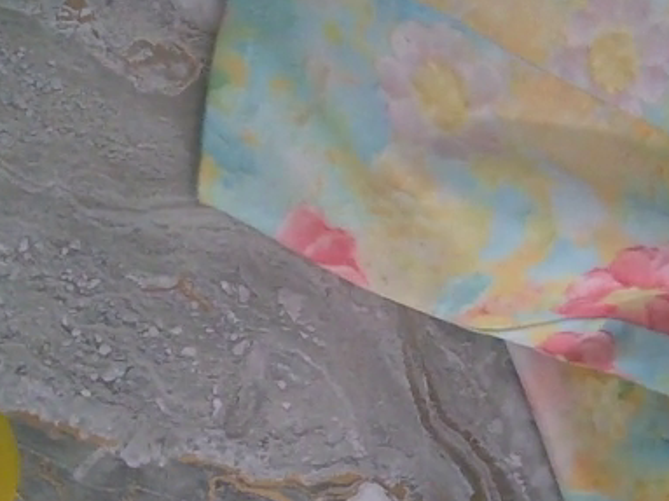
From the spot at (206, 479), how far is the skirt at pixel (566, 123)?
roughly 0.174 metres
Less than 0.2 metres from the camera: is that where the skirt at pixel (566, 123) is? Yes or no?
no
Say the depth of the spot at (512, 28).
roughly 0.241 metres
